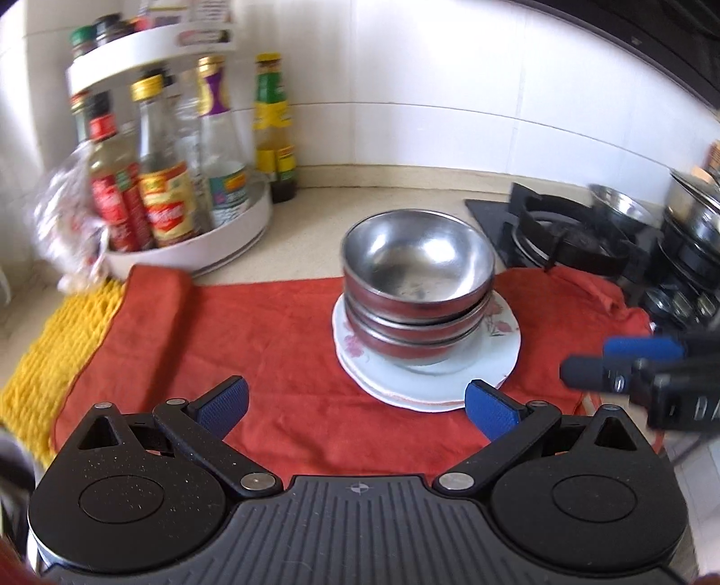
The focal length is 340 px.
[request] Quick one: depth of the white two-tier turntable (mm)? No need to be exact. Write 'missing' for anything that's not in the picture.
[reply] Its depth is about 416 millimetres.
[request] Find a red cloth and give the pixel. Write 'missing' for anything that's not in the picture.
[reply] x=252, y=342
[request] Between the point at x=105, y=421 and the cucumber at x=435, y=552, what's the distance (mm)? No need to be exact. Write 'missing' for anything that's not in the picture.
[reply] missing
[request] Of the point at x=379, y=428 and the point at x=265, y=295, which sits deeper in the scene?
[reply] The point at x=265, y=295, I'd say.
